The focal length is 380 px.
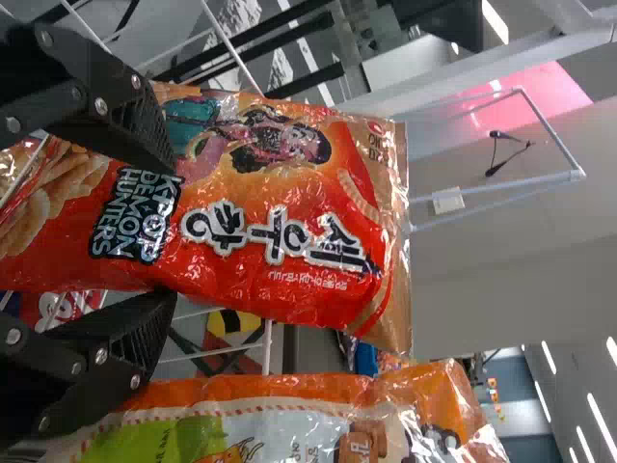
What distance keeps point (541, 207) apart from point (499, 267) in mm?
261

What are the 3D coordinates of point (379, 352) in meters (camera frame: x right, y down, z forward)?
(0.215, 0.399, 1.224)

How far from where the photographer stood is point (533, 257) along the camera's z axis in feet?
4.342

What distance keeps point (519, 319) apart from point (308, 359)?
1070 mm

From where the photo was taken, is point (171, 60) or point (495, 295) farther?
point (171, 60)

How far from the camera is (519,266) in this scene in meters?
1.360

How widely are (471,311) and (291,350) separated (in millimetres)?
970

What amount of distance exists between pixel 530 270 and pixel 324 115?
1397 millimetres

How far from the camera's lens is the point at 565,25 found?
0.750 feet

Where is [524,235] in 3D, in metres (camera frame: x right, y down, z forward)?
(0.757, 0.024, 1.347)

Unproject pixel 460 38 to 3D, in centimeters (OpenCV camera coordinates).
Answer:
(58.6, -76.2, 149.7)

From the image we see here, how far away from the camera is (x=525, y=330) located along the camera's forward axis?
1.580 meters

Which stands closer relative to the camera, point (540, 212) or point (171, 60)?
point (540, 212)

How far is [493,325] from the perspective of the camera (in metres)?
1.585

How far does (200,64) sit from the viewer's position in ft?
5.934

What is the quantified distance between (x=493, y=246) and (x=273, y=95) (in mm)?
1177

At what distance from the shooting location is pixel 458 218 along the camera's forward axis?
146.8cm

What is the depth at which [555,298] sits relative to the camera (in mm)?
1435

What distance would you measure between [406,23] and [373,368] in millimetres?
1312

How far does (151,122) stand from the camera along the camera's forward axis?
15.1 centimetres
